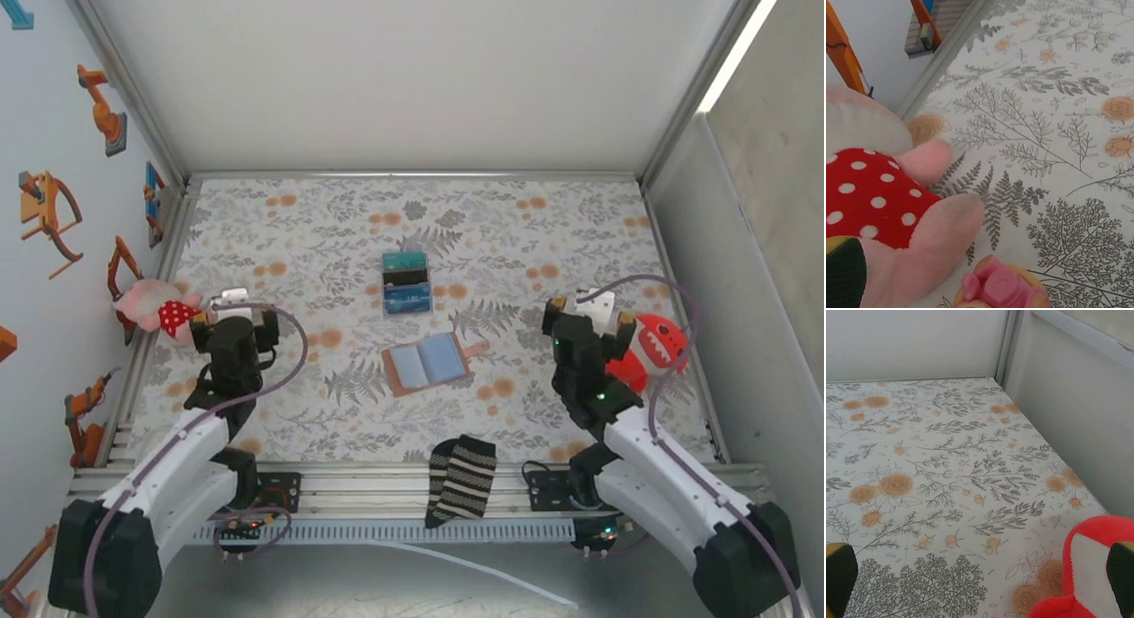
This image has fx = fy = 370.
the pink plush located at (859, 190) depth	21.3 centimeters.
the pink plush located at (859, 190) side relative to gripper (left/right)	Left.
